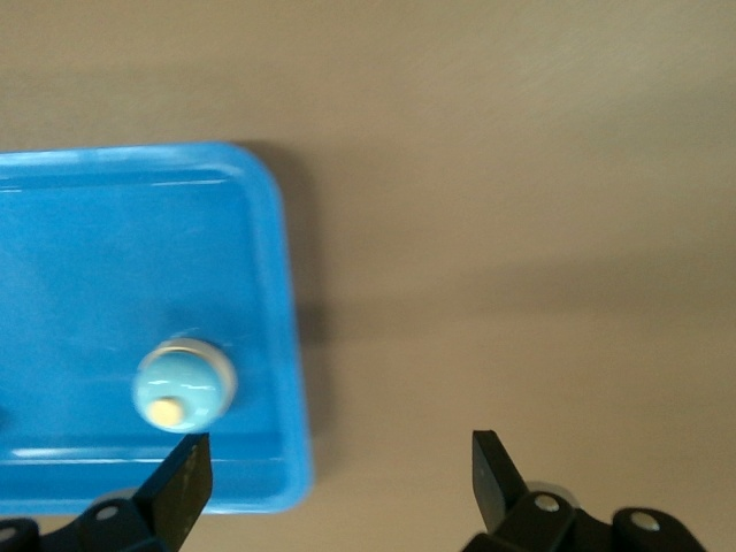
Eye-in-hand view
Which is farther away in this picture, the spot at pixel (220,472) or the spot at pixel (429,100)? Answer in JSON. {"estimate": "spot at pixel (220,472)"}
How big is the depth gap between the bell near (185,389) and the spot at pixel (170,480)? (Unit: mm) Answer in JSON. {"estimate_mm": 167}
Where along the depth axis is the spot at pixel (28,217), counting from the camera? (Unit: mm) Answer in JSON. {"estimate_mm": 288}
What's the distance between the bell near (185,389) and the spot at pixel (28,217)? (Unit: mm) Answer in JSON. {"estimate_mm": 152}
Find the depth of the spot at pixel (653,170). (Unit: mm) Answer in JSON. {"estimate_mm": 267}
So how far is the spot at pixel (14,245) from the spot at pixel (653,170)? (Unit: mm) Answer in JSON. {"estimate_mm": 413}
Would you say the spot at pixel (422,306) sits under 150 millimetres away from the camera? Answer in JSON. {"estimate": false}
